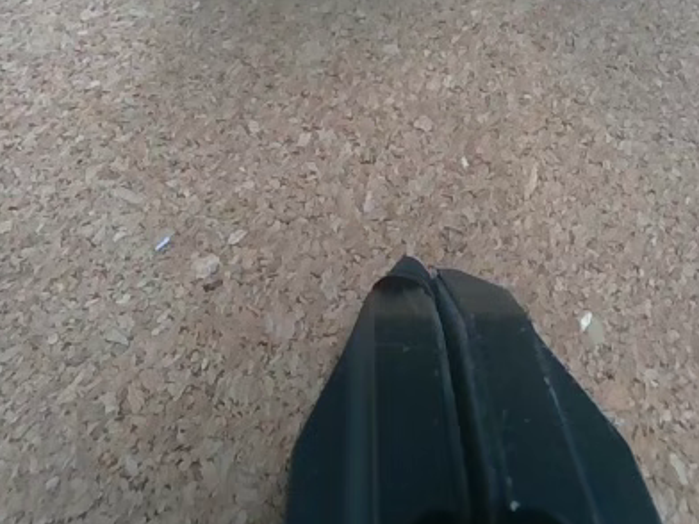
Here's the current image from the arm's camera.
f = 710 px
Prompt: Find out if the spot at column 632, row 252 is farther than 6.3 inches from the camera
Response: No.

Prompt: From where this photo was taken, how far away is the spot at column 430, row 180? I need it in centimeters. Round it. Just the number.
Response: 12

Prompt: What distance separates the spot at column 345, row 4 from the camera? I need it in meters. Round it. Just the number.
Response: 0.15

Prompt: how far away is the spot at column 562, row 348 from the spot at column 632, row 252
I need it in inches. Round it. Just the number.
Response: 1

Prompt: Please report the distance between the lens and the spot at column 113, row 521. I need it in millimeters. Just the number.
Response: 88

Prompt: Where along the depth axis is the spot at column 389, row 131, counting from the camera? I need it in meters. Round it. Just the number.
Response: 0.13

